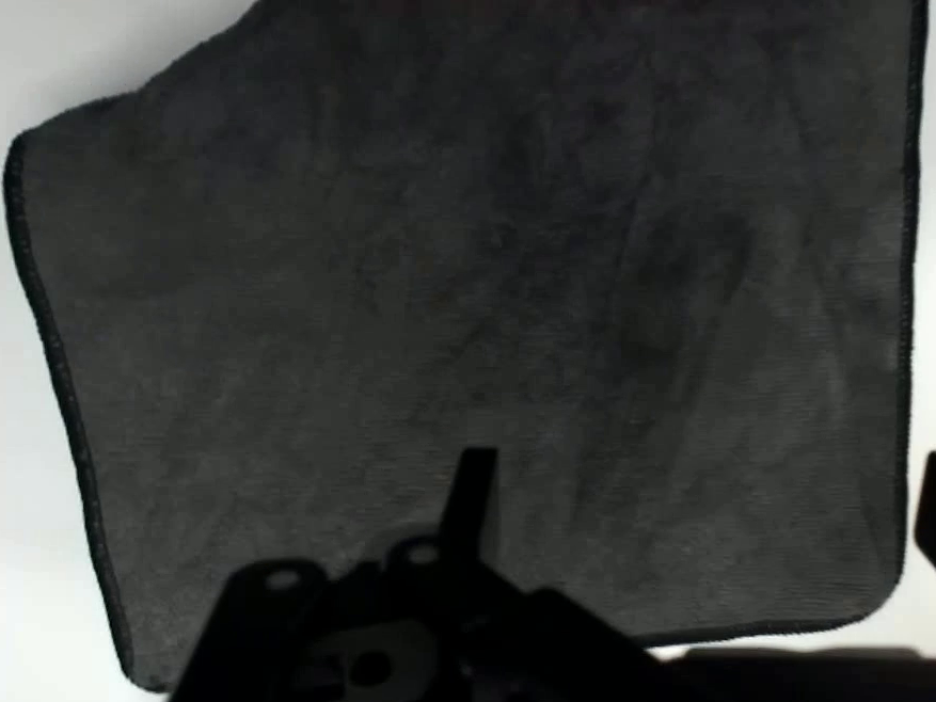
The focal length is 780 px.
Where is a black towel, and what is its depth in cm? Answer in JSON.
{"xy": [510, 321], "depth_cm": 29.0}
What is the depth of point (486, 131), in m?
0.274
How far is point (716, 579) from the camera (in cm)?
32.1
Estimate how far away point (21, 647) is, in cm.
30.3
